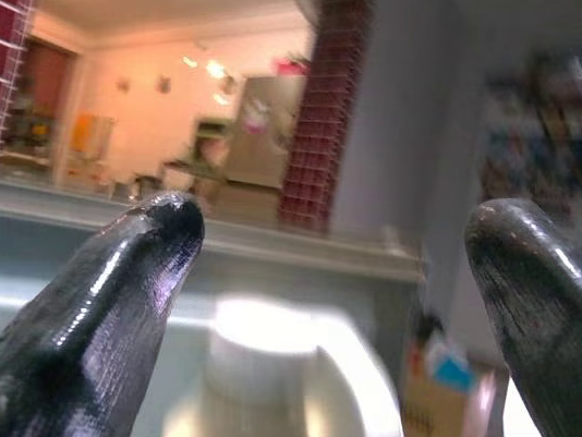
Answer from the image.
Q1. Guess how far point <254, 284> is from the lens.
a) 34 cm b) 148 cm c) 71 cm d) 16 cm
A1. d)

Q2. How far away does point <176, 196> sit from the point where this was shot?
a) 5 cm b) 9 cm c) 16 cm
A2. b)

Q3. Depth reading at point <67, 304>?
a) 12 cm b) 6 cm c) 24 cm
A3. b)

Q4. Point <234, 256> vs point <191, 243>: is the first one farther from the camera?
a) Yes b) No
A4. a)

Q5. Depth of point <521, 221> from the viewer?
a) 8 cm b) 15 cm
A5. a)

